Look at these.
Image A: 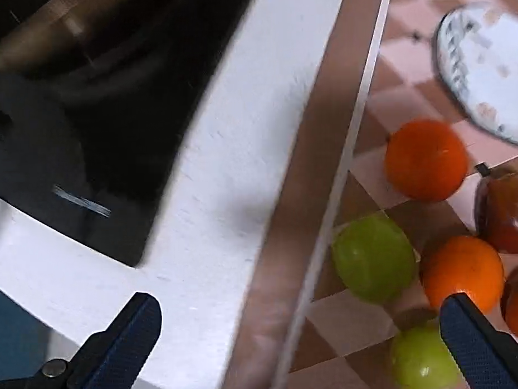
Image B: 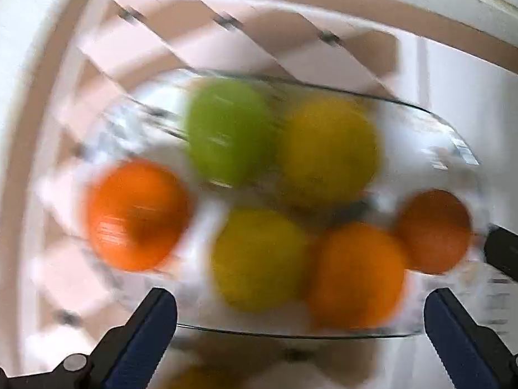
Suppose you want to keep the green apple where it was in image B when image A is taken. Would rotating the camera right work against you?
no
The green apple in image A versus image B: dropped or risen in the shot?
dropped
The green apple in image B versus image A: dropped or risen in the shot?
risen
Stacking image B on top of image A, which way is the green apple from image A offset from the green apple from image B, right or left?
right
